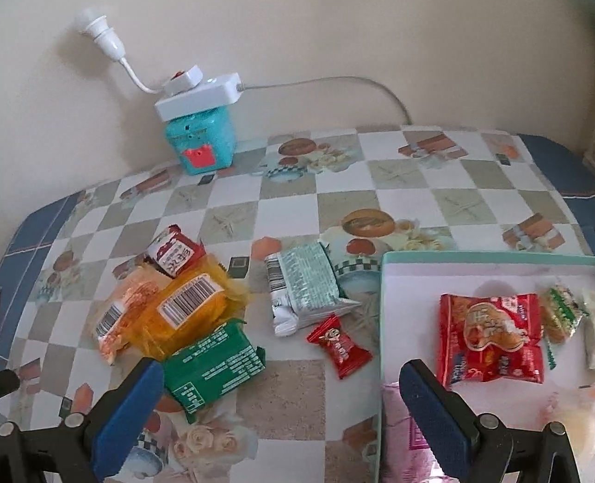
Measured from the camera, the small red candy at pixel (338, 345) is 18.8 centimetres away.
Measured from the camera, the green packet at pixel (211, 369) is 17.3 centimetres away.
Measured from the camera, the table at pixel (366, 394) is 17.5 centimetres away.
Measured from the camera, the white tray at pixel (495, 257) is 20.3 centimetres away.
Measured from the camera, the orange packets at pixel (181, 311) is 19.9 centimetres away.
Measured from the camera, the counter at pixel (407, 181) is 31.4 centimetres away.
